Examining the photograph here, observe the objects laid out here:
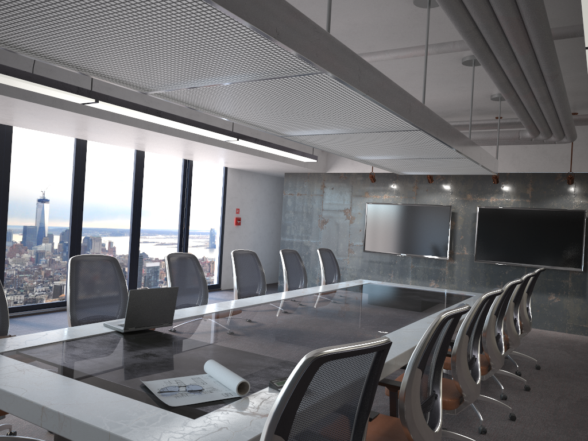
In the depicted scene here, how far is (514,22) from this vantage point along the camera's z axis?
310cm

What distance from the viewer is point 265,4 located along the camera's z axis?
211 centimetres

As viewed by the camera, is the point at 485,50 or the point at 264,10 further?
the point at 485,50

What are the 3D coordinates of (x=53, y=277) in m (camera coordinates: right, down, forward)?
(-3.52, 0.83, 7.44)

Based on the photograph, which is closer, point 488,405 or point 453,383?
point 453,383

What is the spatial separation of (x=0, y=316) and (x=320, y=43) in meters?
2.54

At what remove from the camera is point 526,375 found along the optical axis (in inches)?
217

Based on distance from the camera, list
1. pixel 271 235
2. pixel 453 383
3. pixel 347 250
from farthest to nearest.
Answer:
1. pixel 271 235
2. pixel 347 250
3. pixel 453 383

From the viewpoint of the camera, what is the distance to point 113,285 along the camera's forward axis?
3995 mm

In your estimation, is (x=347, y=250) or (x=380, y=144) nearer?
(x=380, y=144)

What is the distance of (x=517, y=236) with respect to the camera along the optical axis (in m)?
8.34

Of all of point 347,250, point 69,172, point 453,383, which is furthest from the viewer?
point 347,250

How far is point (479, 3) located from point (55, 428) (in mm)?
2961

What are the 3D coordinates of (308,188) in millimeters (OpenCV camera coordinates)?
(292, -661, 10569)

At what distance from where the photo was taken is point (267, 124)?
4255mm

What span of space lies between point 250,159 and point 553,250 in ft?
17.0

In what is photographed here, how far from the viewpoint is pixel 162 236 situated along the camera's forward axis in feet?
30.4

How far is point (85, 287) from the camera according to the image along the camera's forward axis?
382 centimetres

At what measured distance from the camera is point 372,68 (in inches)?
121

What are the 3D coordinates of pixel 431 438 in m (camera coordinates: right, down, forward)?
(0.65, 1.03, 2.40)

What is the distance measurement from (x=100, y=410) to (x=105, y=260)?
2244 mm

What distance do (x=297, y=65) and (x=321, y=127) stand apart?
165cm

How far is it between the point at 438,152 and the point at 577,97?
109 inches
